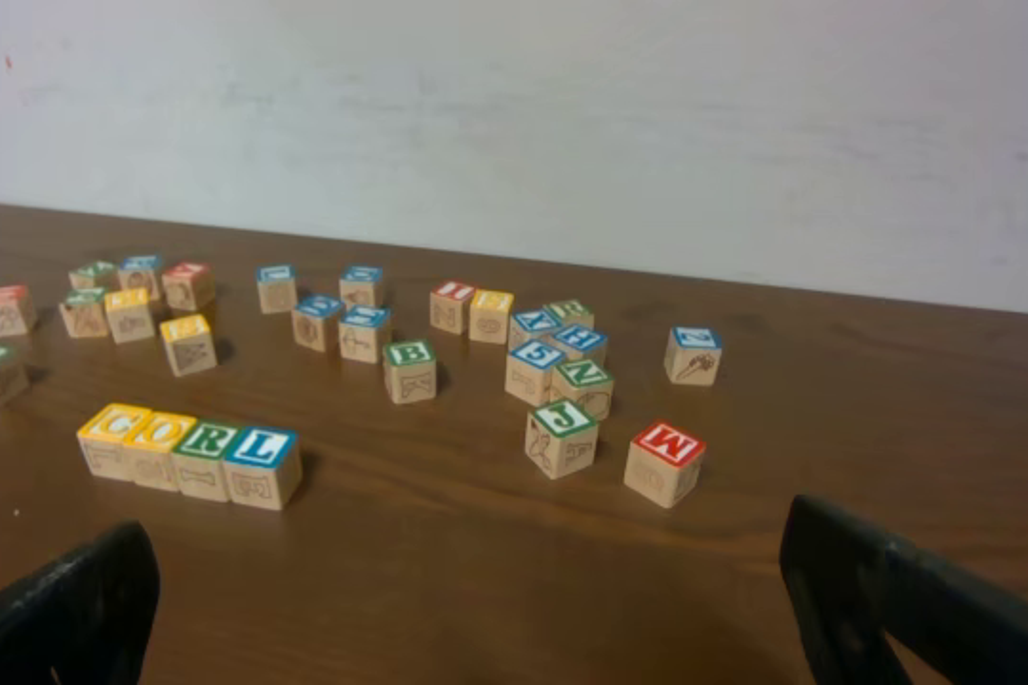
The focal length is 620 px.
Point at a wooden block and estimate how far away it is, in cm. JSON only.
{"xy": [663, 450], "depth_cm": 33.1}
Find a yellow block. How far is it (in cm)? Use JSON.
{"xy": [118, 421], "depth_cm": 34.9}
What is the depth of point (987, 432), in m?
0.39
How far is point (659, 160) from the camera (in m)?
0.55
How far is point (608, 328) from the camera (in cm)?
51.0
